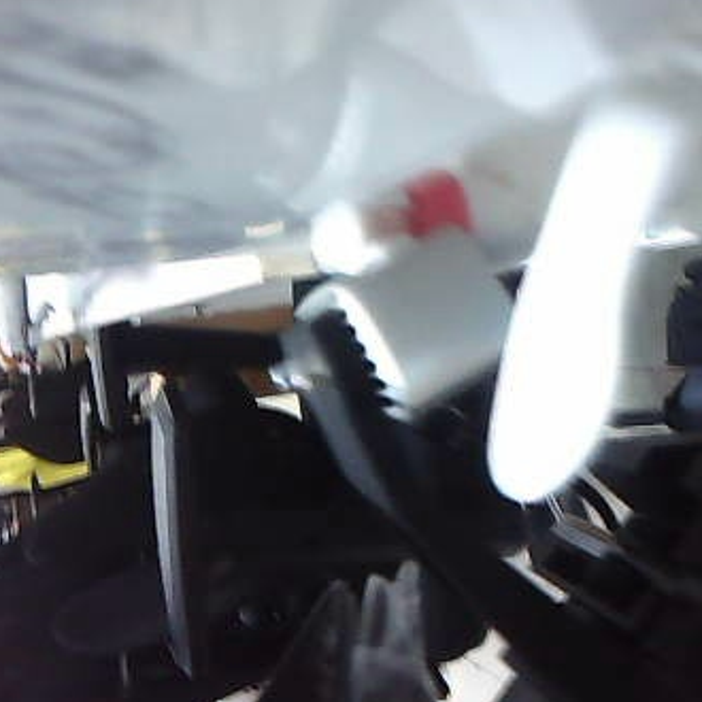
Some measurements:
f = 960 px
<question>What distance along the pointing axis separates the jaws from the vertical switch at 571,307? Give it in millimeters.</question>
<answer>27 mm in the pointing direction.</answer>
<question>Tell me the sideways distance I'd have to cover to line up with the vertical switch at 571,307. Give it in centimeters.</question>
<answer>It comes to 2.3 cm to the right.</answer>
